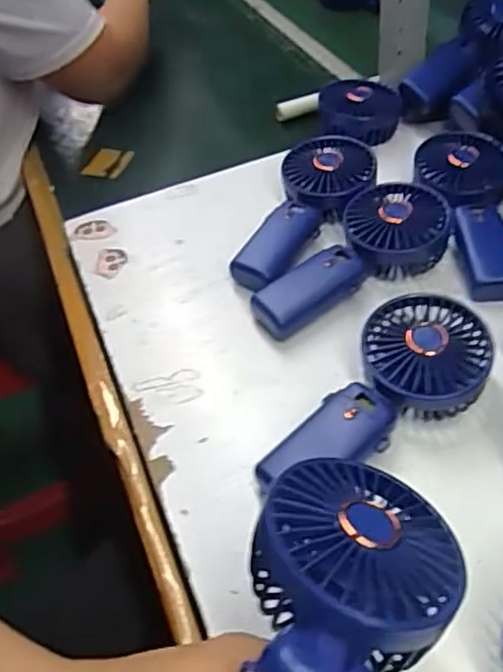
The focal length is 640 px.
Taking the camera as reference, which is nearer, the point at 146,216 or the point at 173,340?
the point at 173,340

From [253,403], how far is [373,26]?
77.8 centimetres

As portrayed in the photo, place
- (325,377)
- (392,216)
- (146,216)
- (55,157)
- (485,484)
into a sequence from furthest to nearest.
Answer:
(55,157)
(146,216)
(392,216)
(325,377)
(485,484)

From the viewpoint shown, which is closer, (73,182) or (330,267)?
(330,267)

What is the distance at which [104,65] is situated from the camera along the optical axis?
72.3 centimetres

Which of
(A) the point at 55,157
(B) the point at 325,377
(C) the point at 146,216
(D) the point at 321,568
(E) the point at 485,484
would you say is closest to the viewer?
(D) the point at 321,568

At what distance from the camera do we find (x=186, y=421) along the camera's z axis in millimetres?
453

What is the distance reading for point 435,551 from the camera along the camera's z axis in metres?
0.27

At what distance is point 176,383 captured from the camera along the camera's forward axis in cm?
47.6

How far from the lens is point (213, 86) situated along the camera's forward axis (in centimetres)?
90.1

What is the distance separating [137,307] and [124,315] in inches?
0.49

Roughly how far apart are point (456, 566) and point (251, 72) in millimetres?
787

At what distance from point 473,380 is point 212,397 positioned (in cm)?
18.1

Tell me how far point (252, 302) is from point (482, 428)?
0.626 ft

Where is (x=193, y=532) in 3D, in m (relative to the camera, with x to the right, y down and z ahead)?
(-0.034, 0.117, 0.404)

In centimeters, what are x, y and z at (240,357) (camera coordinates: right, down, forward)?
(-0.7, 1.5, 48.8)

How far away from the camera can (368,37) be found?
3.207 feet

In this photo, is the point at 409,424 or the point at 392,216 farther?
the point at 392,216

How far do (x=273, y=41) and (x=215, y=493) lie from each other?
2.422 feet

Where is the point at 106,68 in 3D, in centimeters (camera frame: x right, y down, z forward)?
(-16.8, -31.2, 72.6)

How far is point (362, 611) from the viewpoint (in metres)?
0.23

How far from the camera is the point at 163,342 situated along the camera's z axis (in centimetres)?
50.6

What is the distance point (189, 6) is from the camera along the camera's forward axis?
3.470ft
